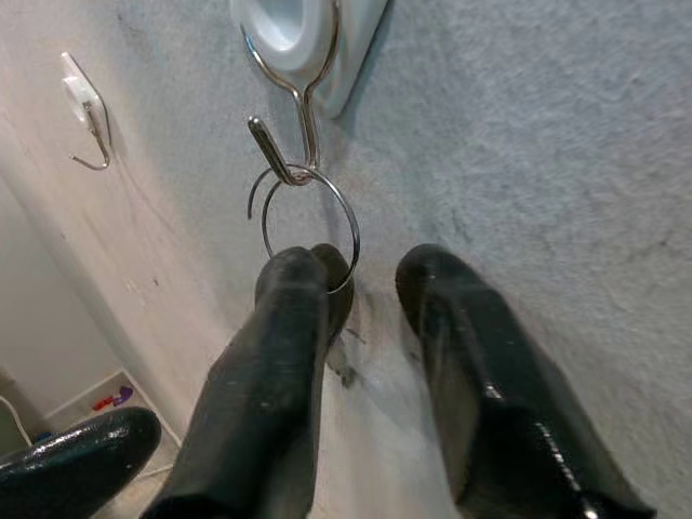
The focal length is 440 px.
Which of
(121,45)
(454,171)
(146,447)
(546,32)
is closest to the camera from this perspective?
(546,32)

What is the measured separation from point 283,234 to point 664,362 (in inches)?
4.31

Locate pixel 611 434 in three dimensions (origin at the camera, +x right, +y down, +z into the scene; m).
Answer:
(0.054, 0.036, 0.088)

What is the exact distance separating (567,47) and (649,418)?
68 mm

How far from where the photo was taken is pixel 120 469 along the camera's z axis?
0.460 feet

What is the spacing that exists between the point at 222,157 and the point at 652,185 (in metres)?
0.13

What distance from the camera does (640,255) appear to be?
6.9 centimetres

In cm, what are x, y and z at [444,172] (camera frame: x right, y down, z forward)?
(2.0, -1.7, 8.9)

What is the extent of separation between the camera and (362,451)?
0.19 metres

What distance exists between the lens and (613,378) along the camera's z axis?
3.25 inches

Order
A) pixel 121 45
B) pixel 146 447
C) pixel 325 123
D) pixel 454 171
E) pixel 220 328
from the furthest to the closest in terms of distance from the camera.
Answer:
pixel 220 328, pixel 121 45, pixel 146 447, pixel 325 123, pixel 454 171

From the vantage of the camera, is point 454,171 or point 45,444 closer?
point 454,171

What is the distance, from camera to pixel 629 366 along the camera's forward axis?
7.9cm

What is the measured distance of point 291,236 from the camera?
145mm

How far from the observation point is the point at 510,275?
0.288 ft

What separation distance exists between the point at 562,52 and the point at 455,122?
2.2 centimetres

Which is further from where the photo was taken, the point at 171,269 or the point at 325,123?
the point at 171,269

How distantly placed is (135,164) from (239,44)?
170mm

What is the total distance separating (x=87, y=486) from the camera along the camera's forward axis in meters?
0.14

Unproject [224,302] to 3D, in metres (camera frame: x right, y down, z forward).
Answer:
(-0.069, 0.027, 0.248)

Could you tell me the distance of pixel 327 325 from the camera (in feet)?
0.27

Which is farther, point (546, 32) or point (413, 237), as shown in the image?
point (413, 237)
